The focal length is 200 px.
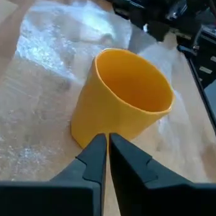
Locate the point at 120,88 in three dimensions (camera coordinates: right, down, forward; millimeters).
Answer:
(15, -23, 250)

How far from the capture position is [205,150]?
34.1 centimetres

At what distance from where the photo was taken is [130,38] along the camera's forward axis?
18.99 inches

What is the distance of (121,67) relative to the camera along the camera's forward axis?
0.234m

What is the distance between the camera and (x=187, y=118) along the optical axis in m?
0.375

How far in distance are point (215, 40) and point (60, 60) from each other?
0.577 m

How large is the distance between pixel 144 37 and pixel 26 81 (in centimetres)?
35.6

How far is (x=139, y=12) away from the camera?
40.9 centimetres

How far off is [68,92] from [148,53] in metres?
0.260

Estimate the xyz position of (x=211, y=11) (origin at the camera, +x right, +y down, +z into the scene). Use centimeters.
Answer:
(19.0, -17.8, 39.5)

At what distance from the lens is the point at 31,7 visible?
0.378 meters

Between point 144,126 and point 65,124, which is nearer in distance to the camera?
point 144,126

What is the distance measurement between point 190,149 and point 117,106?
0.678 ft

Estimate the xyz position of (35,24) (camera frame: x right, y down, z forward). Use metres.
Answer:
(-0.132, -0.152, 0.352)

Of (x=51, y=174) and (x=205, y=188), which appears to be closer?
(x=205, y=188)

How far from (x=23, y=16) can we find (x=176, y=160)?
0.350 metres

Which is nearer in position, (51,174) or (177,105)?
(51,174)

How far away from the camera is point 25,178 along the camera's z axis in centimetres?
18.6

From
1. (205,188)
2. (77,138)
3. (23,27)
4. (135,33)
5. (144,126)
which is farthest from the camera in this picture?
(135,33)

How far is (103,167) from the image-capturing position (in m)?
0.074

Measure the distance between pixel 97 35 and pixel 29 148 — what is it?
0.299m

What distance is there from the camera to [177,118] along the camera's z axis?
0.363m

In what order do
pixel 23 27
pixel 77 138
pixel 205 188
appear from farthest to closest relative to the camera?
pixel 23 27, pixel 77 138, pixel 205 188
